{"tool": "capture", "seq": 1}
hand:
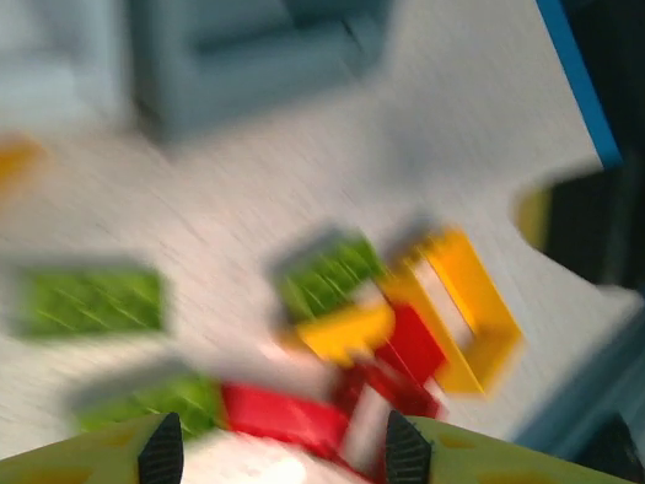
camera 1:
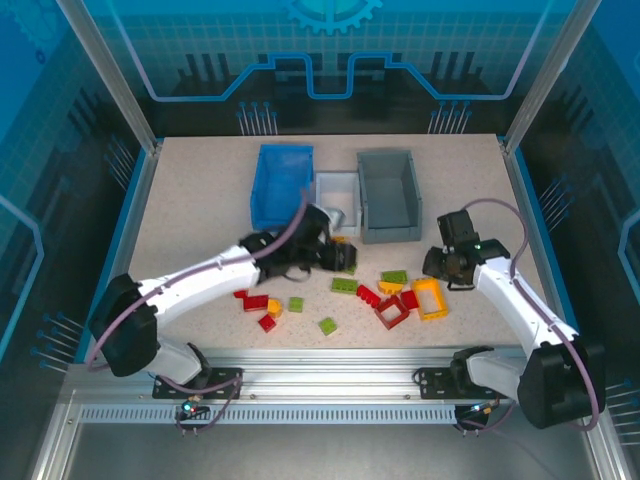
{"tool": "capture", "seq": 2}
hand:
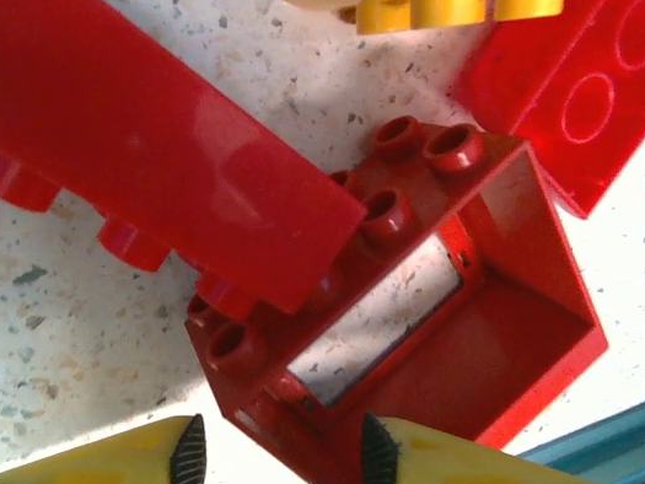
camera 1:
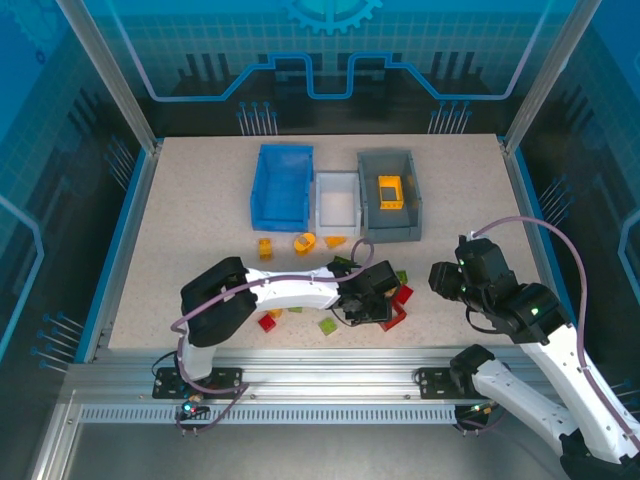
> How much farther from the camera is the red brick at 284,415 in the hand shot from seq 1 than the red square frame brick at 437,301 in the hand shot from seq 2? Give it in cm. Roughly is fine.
12 centimetres
